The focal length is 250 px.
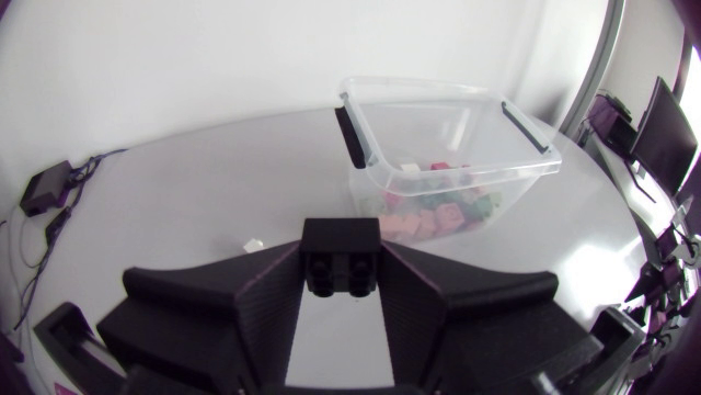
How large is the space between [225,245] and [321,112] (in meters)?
0.377

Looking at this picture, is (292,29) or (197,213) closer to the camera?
(197,213)

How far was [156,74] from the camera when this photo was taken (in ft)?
1.243

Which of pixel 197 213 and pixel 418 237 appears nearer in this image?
pixel 418 237

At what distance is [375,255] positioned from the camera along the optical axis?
89 mm

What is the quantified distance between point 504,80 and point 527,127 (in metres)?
0.579

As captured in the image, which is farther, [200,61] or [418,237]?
[200,61]

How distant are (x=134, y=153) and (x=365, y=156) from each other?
56.2 centimetres

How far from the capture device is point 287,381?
0.679ft

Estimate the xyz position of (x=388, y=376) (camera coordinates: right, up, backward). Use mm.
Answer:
(56, -228, -216)

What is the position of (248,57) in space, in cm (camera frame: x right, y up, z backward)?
(-18.9, 24.8, -44.1)

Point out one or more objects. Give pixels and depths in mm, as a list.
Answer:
- container (526, 165): 217 mm
- black brick (342, 244): 91 mm

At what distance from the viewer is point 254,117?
0.545m

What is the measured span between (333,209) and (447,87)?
25.9cm

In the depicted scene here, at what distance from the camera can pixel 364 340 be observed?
24.9cm

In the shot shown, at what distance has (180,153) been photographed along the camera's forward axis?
0.449m

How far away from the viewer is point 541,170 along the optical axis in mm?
226

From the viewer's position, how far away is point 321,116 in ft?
1.842
